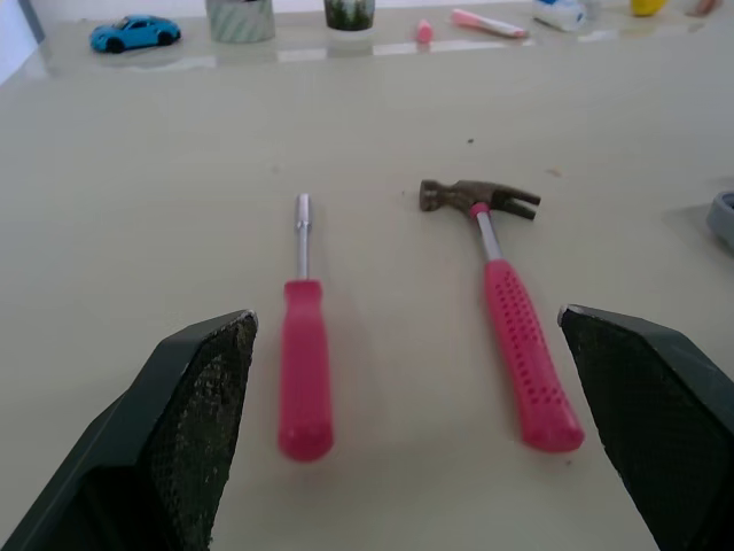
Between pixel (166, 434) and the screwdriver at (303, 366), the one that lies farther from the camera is the screwdriver at (303, 366).
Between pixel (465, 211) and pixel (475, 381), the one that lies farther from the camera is pixel (465, 211).
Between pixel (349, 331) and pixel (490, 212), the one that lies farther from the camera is pixel (490, 212).
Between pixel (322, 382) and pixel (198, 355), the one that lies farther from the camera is pixel (322, 382).
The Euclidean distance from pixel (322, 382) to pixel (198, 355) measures 9.4cm.
